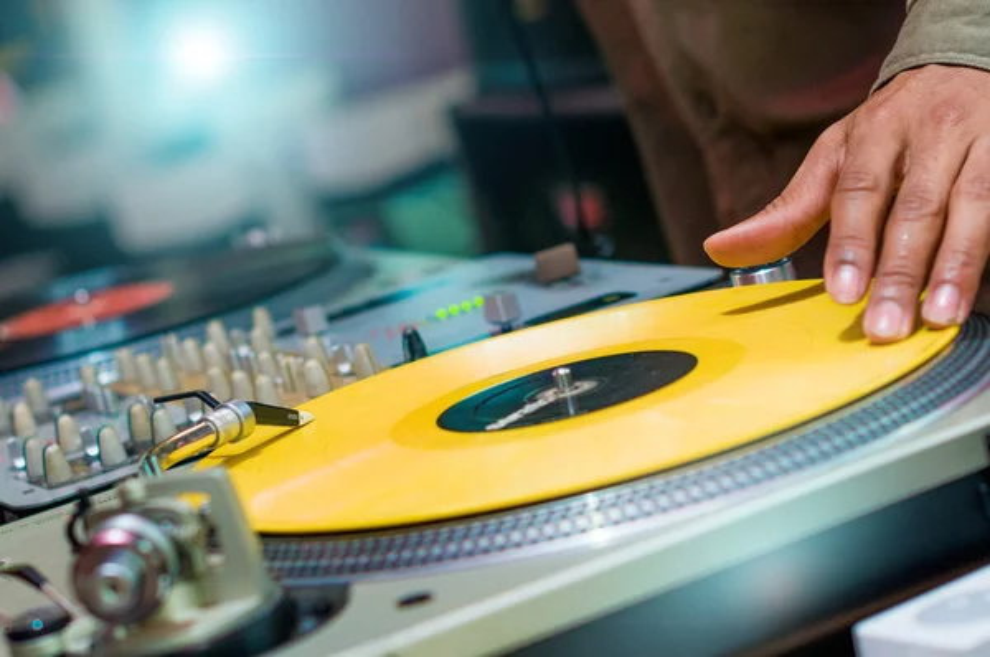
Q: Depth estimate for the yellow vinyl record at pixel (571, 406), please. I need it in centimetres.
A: 80.0 cm from the camera.
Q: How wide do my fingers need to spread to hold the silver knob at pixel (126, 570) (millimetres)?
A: About 32 mm.
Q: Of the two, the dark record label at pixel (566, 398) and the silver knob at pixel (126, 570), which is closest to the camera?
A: the silver knob
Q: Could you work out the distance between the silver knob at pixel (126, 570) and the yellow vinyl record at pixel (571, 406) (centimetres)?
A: roughly 21.2 cm
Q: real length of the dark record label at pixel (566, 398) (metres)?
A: Looks like 0.100 m.
